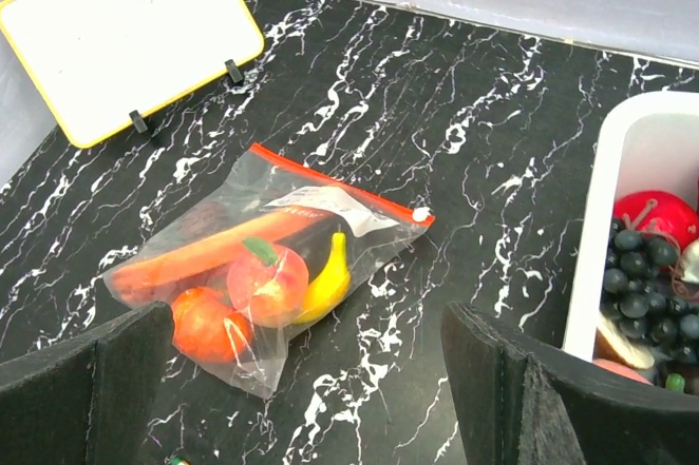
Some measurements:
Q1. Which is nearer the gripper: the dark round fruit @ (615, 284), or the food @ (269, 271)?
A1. The food

